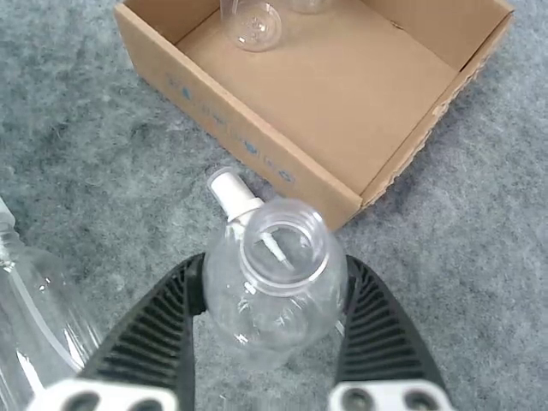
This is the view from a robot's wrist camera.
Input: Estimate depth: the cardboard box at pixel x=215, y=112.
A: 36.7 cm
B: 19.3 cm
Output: B
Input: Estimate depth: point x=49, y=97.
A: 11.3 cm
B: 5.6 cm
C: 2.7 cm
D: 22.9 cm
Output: D
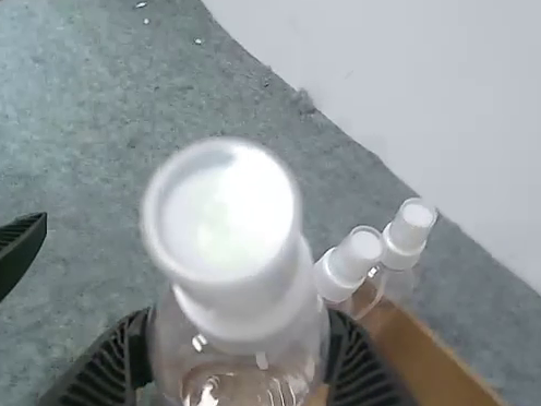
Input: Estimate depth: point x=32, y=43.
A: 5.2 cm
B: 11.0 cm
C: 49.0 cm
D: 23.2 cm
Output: C
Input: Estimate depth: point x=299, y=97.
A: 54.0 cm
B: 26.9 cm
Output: A
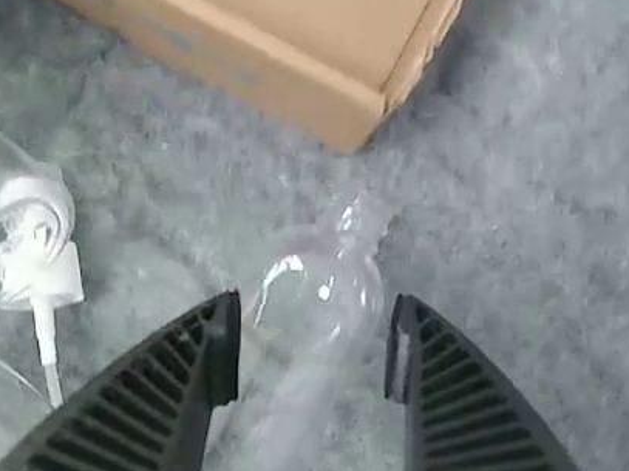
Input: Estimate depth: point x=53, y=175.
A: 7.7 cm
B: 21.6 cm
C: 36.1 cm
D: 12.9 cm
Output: B
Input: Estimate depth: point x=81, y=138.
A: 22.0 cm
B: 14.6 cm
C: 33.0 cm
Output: A
